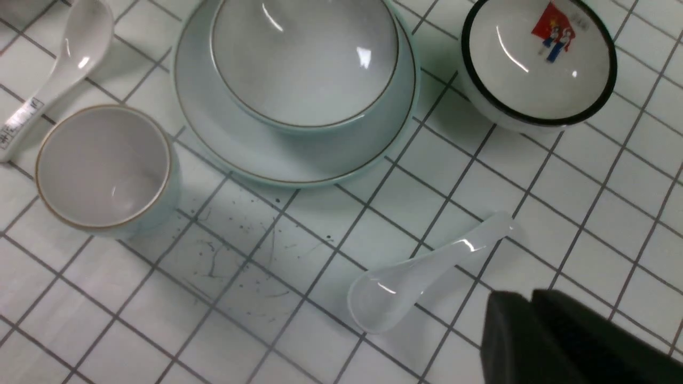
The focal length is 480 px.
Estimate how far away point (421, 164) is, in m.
0.389
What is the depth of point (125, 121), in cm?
29.1
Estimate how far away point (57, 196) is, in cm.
28.0
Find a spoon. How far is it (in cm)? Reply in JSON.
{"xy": [427, 267], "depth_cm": 36.1}
